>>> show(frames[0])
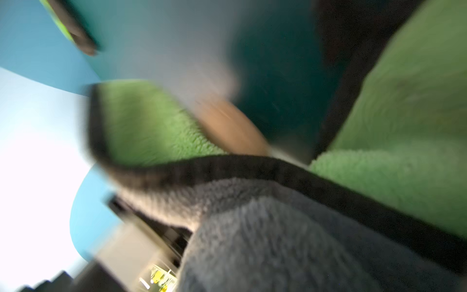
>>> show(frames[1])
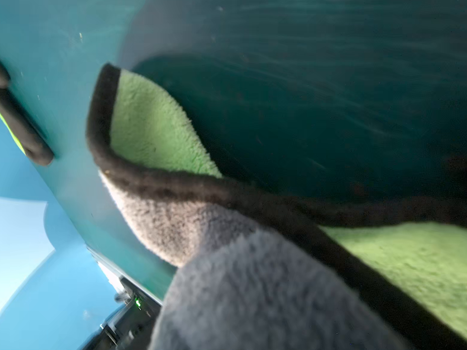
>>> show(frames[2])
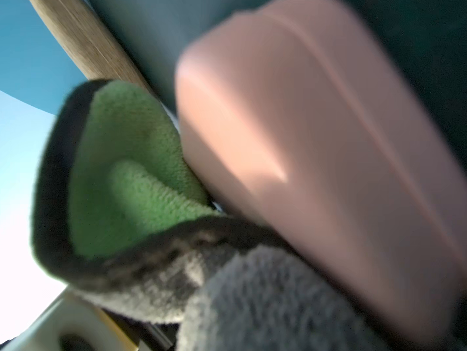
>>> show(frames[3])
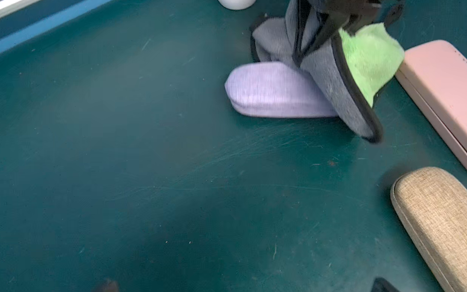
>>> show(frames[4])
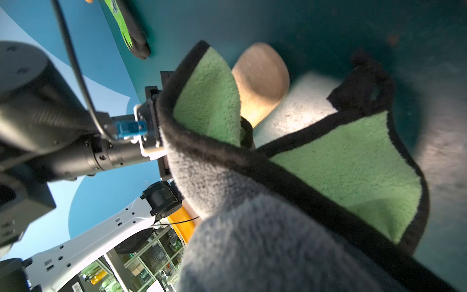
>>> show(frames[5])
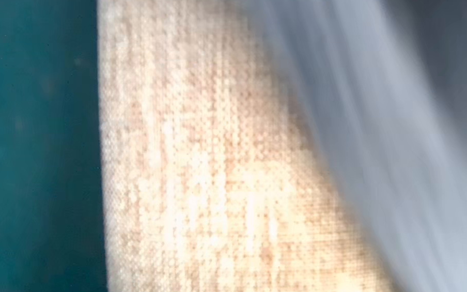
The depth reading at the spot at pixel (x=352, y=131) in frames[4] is 10 centimetres.
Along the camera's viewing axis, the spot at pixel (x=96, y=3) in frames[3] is 40 centimetres out.
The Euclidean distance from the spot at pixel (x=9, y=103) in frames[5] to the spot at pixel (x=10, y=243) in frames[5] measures 3 centimetres.
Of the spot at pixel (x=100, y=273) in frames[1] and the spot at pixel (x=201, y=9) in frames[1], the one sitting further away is the spot at pixel (x=100, y=273) in frames[1].
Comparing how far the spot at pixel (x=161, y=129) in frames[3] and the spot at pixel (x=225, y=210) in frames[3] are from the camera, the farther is the spot at pixel (x=161, y=129) in frames[3].
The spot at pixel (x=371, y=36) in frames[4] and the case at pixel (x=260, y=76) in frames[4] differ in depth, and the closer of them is the spot at pixel (x=371, y=36) in frames[4].
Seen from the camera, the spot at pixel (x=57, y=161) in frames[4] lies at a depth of 18 centimetres.
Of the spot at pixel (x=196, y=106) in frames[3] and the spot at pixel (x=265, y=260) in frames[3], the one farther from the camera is the spot at pixel (x=196, y=106) in frames[3].
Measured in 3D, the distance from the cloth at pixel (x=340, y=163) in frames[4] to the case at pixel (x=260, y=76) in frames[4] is 10 centimetres.
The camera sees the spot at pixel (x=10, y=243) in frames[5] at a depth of 9 centimetres.
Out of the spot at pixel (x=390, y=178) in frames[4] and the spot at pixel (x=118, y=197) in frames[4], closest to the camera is the spot at pixel (x=390, y=178) in frames[4].
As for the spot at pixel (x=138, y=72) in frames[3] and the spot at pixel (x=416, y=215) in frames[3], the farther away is the spot at pixel (x=138, y=72) in frames[3].
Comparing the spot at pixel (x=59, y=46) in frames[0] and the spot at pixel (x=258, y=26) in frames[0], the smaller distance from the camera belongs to the spot at pixel (x=258, y=26) in frames[0].
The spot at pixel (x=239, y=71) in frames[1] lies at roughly 8 centimetres from the camera.
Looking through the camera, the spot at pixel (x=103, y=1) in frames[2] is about 15 centimetres away.
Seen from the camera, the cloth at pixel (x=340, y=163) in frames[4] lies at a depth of 9 centimetres.
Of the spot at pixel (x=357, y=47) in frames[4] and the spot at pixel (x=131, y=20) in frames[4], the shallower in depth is the spot at pixel (x=357, y=47) in frames[4].
